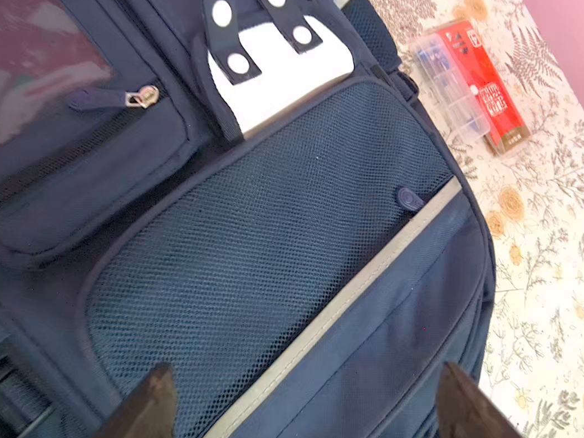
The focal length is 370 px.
How far left or right should I steer the arm to line up with the bag near (121, 162), in m? Roughly is fine.
Answer: Left by 0.11 metres.
Quick check: fingertips to the bag near (121, 162), along the approach axis, how far, in m? Roughly is fine.
Answer: ~0.14 metres.
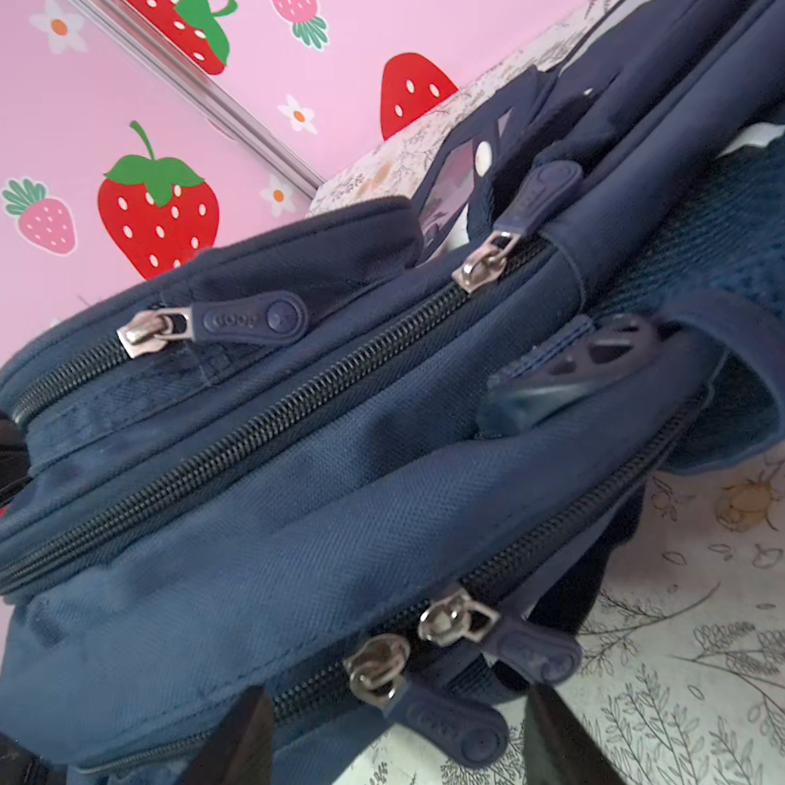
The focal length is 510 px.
Quick check: fingertips to the bag near (347, 445), along the approach axis, how far, in m? Roughly is fine.
Answer: ~0.06 metres.
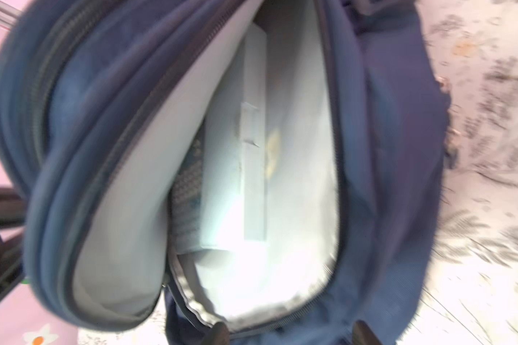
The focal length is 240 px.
Quick check: fingertips to the bag near (128, 68), along the approach axis, how far, in m? Roughly is fine.
Answer: ~0.04 metres.
